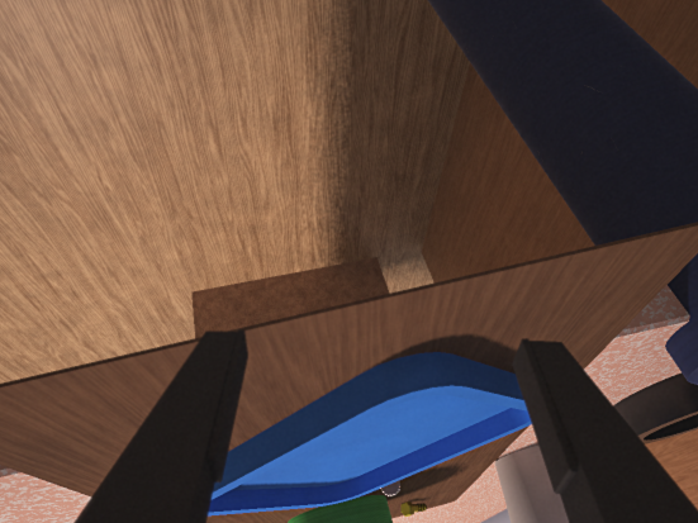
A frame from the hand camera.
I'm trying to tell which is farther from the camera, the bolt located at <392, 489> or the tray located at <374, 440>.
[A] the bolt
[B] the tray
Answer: [A]
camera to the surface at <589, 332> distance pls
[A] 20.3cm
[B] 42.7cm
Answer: [A]
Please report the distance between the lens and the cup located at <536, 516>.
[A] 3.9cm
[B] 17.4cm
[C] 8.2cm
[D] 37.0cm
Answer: [D]
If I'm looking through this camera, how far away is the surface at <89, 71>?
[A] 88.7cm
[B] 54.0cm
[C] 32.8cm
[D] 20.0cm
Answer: [A]
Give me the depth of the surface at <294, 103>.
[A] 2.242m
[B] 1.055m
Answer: [B]
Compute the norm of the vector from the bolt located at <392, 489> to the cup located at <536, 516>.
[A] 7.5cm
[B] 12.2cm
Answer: [B]
